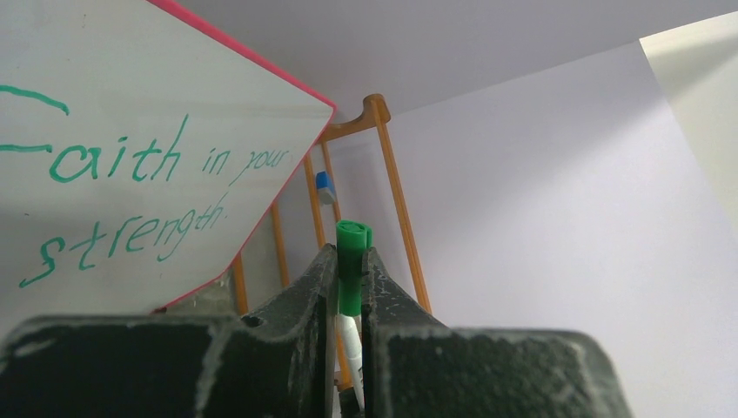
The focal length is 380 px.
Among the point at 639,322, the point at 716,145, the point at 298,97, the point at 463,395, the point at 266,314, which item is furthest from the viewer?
the point at 716,145

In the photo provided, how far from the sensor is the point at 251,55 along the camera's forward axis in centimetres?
25.7

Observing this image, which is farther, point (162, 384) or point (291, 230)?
point (291, 230)

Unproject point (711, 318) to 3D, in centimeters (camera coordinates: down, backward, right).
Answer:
(18.1, -63.1, 58.4)

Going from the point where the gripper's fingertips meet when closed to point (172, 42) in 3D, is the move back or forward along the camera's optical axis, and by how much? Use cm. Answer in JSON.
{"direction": "forward", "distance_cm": 4.0}

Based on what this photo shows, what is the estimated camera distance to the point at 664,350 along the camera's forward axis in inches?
24.93

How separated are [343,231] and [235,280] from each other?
20.46 inches

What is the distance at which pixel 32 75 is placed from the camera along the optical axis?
0.466 feet

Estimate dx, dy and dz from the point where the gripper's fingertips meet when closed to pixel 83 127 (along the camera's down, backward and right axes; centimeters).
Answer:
(-5.7, -2.7, -13.0)

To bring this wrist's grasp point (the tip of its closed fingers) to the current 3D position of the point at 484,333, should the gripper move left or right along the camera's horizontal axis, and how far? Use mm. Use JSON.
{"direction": "right", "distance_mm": 17}

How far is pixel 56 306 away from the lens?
0.249 meters

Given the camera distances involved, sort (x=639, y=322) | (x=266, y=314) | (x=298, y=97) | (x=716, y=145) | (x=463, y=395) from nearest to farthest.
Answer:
(x=463, y=395) < (x=266, y=314) < (x=298, y=97) < (x=639, y=322) < (x=716, y=145)

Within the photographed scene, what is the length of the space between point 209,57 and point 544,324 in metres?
0.693

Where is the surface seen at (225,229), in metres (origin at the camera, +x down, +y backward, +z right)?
(0.021, -0.435, -0.165)

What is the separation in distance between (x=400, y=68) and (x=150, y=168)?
2.007 ft

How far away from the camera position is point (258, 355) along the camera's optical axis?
3.8 centimetres

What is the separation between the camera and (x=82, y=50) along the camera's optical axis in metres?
0.153

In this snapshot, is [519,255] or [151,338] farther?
[519,255]

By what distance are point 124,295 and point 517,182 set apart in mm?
703

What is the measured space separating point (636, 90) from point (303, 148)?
72.0 centimetres

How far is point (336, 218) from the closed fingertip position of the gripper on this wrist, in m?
0.620

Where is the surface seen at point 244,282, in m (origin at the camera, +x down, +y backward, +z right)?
(0.123, -0.648, -0.214)

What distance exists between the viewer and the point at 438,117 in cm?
86.7

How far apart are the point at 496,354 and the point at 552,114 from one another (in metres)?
0.886

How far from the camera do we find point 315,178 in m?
0.683

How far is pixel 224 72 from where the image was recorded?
9.54 inches
